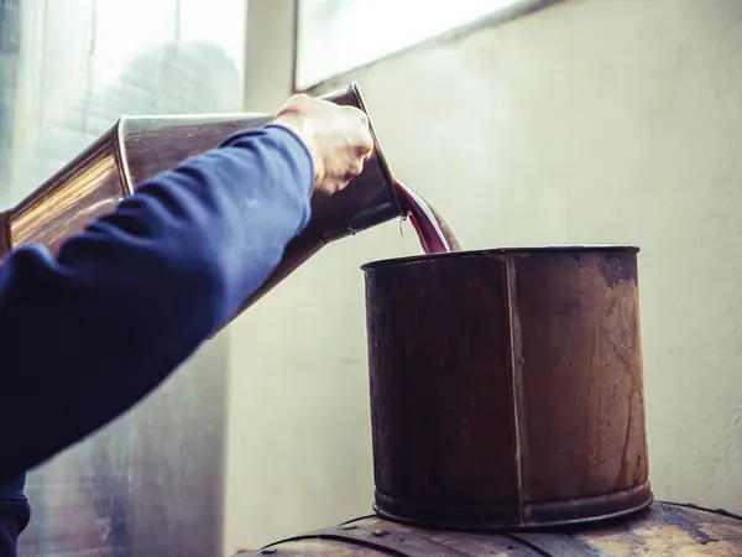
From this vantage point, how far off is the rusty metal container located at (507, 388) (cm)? 115.6 centimetres
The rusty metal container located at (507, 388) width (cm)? 28.0 centimetres
